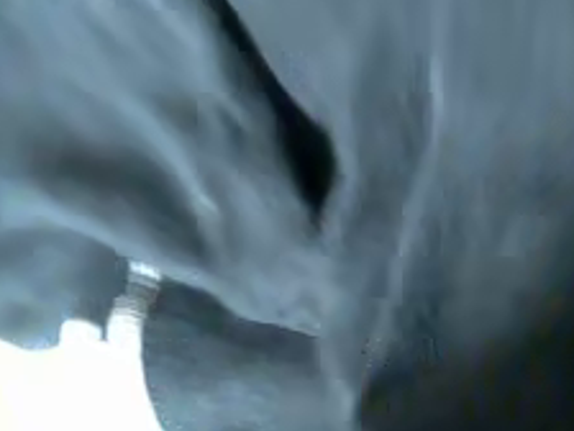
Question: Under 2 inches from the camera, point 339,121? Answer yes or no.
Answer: No.

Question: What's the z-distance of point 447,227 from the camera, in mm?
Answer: 87 millimeters.

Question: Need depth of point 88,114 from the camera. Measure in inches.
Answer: 5.3 inches.

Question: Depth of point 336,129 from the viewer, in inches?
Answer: 3.9 inches.

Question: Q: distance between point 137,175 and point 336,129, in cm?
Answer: 4.1 centimeters.

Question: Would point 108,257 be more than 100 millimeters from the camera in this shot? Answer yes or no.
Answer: Yes.

